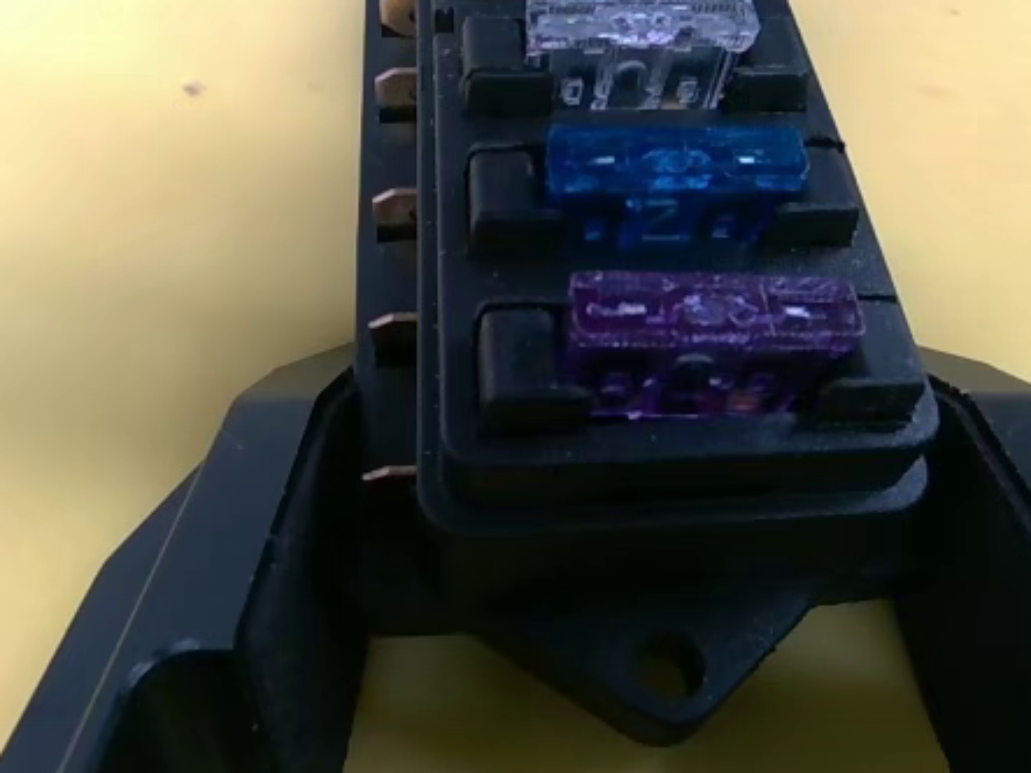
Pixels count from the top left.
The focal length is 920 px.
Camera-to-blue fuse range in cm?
7.3 cm.
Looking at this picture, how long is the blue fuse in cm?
2.2 cm.
